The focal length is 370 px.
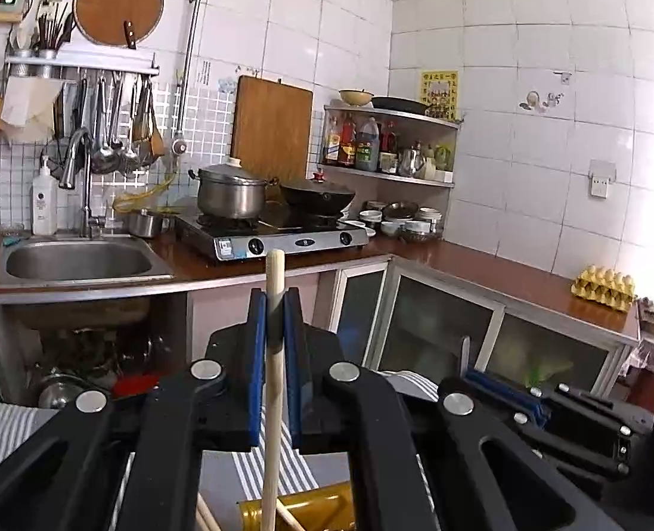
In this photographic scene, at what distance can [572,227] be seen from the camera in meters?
1.490

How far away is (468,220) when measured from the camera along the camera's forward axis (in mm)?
1898

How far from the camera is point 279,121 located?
1647mm

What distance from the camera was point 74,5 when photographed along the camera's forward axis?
2.762 feet

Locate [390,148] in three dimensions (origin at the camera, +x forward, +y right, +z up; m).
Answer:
(1.905, 0.354, 0.623)

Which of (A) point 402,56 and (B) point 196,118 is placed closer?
(B) point 196,118

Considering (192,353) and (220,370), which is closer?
(220,370)

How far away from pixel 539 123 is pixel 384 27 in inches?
46.06

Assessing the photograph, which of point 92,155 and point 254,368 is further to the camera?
point 92,155

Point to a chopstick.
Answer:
[271,403]

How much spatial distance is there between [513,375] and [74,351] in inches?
67.37

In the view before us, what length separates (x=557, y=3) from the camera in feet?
4.127

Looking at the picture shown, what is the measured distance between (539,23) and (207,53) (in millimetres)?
1693

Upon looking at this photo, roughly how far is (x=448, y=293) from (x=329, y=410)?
144.5 centimetres

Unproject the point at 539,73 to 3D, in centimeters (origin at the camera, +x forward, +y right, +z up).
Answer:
(145.5, 113.0, 90.0)

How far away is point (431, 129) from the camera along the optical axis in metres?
1.909

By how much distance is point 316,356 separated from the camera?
8.9 cm

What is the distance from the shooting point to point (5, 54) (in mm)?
742
